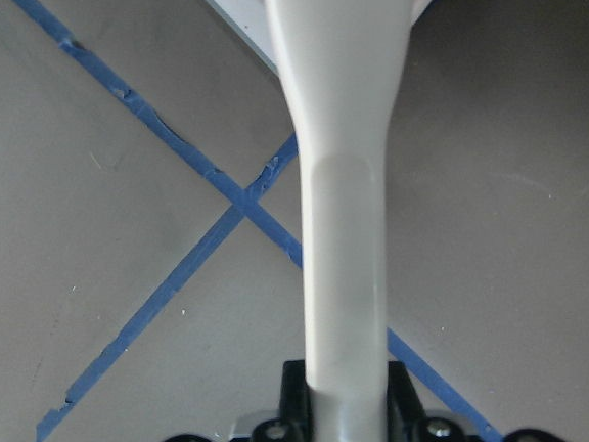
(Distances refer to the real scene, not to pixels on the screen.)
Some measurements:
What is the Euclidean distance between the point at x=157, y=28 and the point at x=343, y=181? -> 0.154 m
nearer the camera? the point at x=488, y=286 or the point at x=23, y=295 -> the point at x=488, y=286
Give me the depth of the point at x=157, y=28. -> 0.234 m
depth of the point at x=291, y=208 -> 0.246 m
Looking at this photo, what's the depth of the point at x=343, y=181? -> 0.131 m
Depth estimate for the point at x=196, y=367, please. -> 0.281 m
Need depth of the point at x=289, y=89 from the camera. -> 0.139 m
